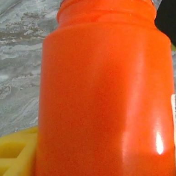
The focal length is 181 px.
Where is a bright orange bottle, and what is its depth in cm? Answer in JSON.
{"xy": [106, 84], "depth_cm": 5.4}
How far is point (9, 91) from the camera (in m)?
0.260
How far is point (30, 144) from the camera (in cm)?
6.5
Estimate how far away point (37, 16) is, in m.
0.342
